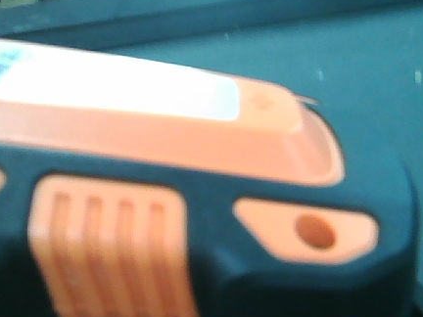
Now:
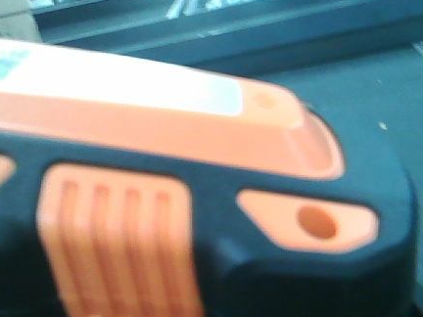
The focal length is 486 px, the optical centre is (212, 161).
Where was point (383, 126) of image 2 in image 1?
[418, 77]
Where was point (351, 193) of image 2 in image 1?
moved
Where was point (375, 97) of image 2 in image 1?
[408, 46]
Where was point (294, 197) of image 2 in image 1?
moved
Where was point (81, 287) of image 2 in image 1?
moved
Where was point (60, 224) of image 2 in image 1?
moved
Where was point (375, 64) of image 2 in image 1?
[407, 15]
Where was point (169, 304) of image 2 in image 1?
moved
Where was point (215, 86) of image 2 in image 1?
moved
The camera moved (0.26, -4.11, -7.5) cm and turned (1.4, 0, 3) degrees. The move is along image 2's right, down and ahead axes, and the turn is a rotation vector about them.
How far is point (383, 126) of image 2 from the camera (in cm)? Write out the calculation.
Same point in image 1: (418, 77)
Lens distortion: small
Corrected for the turn = (418, 77) rotated by (-1.4, 0, -3) degrees = (413, 79)
Parallax in y = 79 - 126 = -47 px
Pixels from centre = 79 - 161 = -82 px
Depth = (focal length × move down - pixels from centre × move ahead) / parallax = (486 × (-4.11) - (-82) × (-7.5)) / (-47) = (-1997.46 - 615) / (-47) = -2612.46 / (-47) = 55.6 cm
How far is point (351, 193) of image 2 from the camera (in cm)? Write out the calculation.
Same point in image 1: it moved, so can't triangulate
Estimated depth ≈ 6.8 cm
